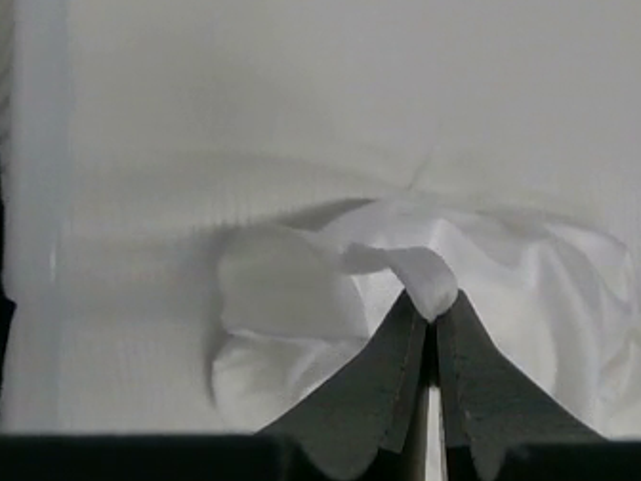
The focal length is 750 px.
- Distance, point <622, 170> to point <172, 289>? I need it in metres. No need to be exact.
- Approx. 0.24 metres
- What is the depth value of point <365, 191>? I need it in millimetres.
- Approx. 359 millimetres
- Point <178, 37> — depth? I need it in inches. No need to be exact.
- Approx. 14 inches
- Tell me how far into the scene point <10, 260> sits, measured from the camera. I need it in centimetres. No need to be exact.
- Approx. 23 centimetres
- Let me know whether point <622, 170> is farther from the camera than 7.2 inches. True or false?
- True
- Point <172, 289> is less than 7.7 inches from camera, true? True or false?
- False
